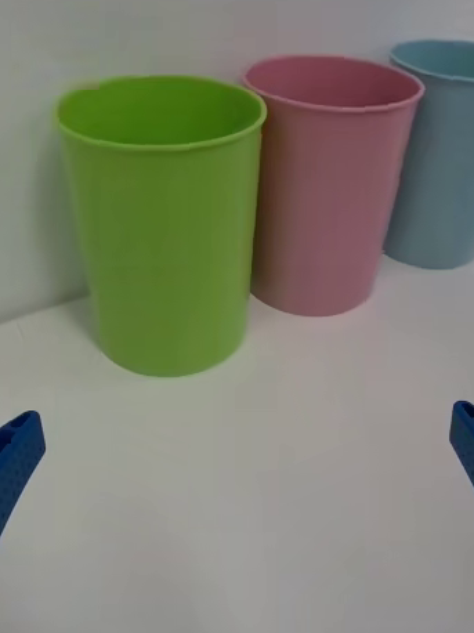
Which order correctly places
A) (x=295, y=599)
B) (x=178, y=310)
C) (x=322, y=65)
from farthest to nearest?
(x=322, y=65)
(x=178, y=310)
(x=295, y=599)

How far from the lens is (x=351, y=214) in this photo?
0.488 m

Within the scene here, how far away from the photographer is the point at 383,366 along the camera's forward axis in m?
0.510

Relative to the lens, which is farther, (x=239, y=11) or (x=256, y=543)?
(x=239, y=11)

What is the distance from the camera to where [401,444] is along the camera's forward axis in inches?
17.37

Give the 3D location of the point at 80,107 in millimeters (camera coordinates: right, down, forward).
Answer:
(-129, -173, 437)

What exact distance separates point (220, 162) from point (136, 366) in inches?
8.30

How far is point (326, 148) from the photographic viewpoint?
17.26 inches

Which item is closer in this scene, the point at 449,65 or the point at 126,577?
the point at 126,577

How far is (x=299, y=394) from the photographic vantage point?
48.5 cm

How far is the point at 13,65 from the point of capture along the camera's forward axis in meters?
0.427

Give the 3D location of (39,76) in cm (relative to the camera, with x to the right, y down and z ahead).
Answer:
(-16.5, -20.1, 44.1)

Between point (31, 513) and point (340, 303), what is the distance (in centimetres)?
33.5

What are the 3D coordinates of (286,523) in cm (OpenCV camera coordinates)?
(3.5, 14.3, 39.0)

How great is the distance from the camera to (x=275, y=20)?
0.518 m

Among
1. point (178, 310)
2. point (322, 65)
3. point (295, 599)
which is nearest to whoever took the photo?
point (295, 599)

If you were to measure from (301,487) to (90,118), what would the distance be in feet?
1.122

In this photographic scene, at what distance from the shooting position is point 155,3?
454 millimetres

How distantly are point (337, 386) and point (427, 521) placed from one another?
0.138m

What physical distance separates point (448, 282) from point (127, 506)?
1.376 feet

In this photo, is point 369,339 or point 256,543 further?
point 369,339

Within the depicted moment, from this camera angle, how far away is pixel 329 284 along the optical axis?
538mm

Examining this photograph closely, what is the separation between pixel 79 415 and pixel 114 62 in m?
0.308
